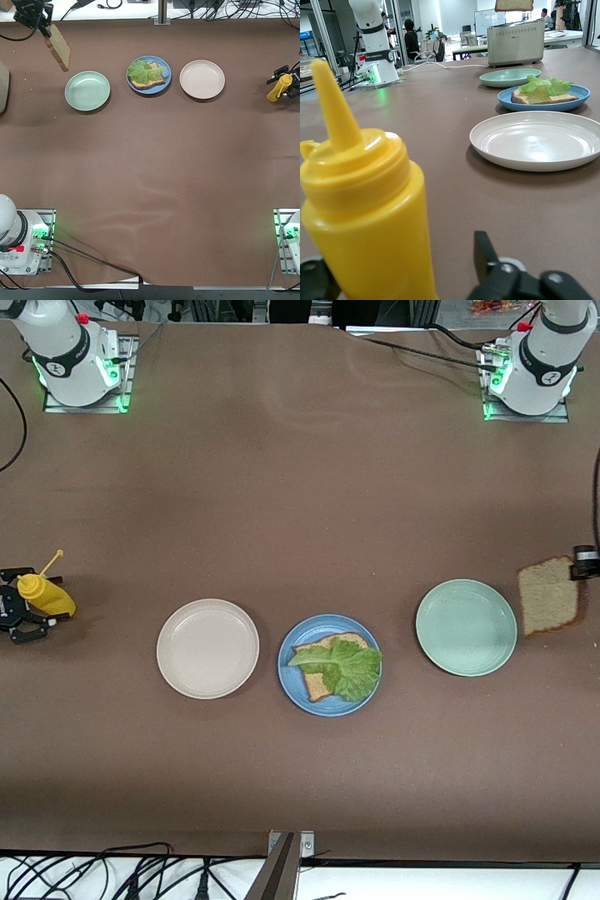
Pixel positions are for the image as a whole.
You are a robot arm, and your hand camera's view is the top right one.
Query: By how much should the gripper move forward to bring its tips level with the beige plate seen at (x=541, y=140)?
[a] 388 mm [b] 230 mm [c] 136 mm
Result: [b] 230 mm
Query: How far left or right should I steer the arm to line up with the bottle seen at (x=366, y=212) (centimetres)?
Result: 1.3 cm left
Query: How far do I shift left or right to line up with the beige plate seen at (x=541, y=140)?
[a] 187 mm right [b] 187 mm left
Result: [a] 187 mm right
